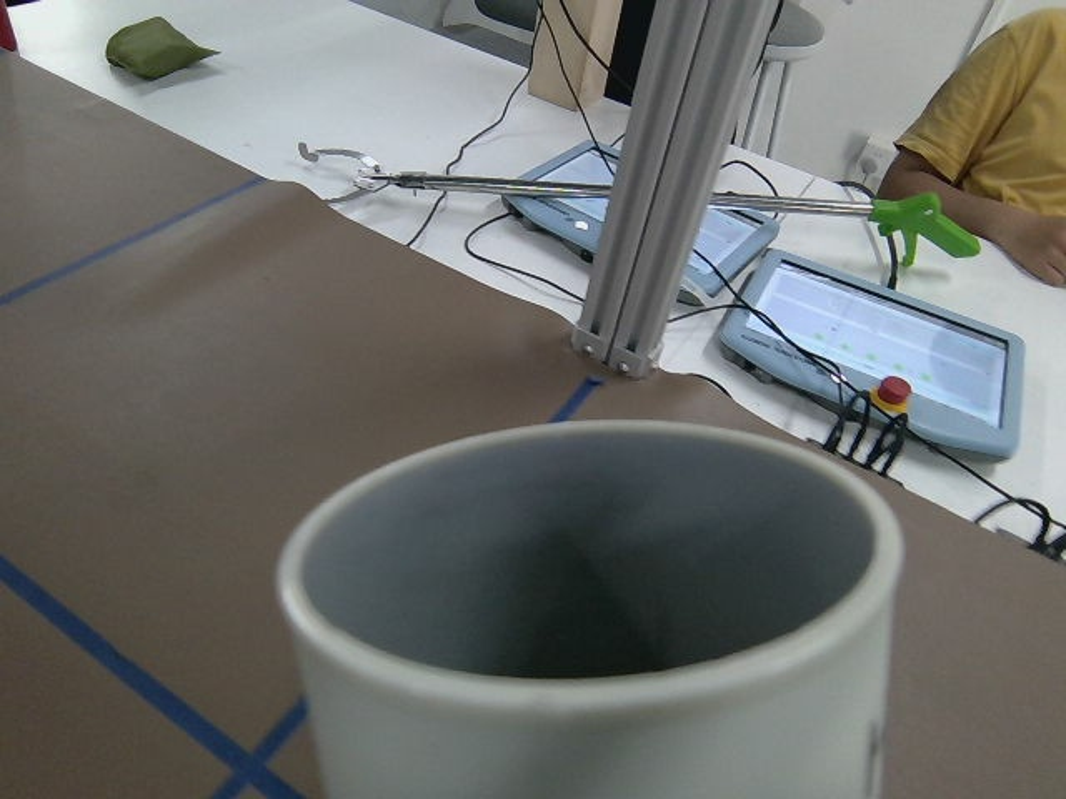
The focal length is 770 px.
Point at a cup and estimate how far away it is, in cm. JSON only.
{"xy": [572, 608], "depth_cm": 17.5}
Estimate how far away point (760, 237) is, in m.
0.935
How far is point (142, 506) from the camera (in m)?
0.465
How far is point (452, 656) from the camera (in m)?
0.170
